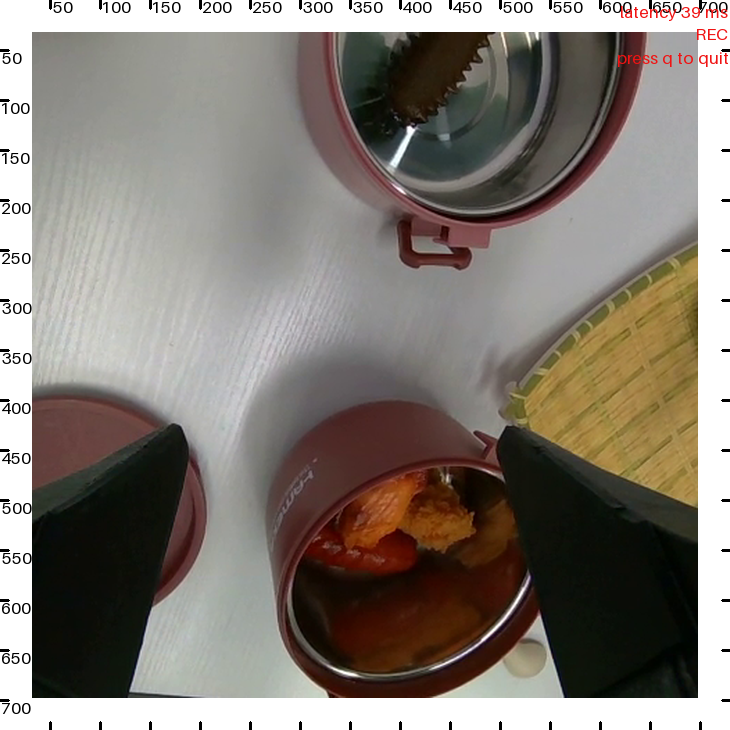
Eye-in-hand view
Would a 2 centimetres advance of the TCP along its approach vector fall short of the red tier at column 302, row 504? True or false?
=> True.
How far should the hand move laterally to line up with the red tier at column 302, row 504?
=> 2.2 centimetres to the left.
